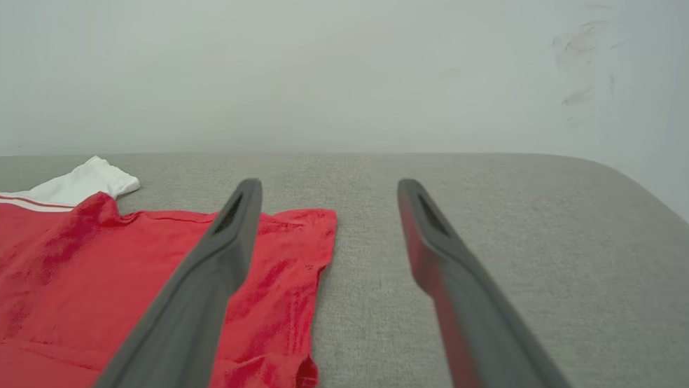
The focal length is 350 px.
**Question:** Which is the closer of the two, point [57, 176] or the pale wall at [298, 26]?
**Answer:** Point [57, 176]

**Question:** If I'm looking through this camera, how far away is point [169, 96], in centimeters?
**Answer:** 61.1 centimeters

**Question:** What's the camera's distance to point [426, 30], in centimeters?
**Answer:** 53.5 centimeters

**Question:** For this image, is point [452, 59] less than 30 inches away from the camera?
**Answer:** Yes

